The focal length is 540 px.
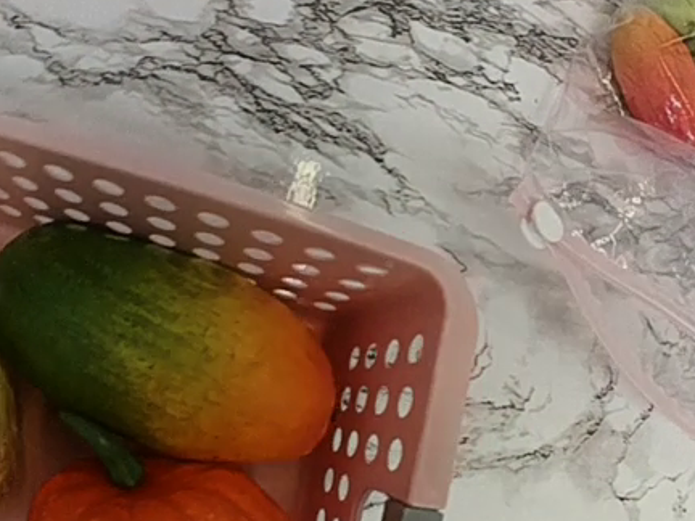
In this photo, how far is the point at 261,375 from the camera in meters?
0.143

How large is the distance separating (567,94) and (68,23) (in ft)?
0.856

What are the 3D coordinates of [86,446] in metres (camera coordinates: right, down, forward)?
(-0.096, 0.064, 0.174)

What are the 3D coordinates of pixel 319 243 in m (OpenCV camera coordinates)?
(-0.007, -0.004, 0.139)

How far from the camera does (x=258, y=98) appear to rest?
0.748 ft

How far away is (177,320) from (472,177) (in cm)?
16.1

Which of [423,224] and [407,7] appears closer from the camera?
[423,224]

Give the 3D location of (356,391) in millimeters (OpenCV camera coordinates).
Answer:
(3, 42, 173)

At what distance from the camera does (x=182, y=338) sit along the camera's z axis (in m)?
0.138

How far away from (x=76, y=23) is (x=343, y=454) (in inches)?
8.43

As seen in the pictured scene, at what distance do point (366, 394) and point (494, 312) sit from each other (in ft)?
0.310

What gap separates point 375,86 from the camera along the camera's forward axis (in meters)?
0.247

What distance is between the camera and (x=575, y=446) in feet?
0.768

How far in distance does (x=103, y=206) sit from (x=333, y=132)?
0.115 m

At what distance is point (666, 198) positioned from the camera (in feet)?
0.960

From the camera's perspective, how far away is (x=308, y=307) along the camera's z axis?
0.642 feet

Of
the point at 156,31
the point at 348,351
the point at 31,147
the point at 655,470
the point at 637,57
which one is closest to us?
the point at 31,147

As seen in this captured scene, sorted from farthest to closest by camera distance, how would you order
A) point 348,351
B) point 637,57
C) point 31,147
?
point 637,57, point 348,351, point 31,147

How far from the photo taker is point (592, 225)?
0.267 meters

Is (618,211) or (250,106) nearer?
(250,106)

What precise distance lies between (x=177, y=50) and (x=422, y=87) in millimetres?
115

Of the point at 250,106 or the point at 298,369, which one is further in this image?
the point at 250,106

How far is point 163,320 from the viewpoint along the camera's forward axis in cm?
13.9
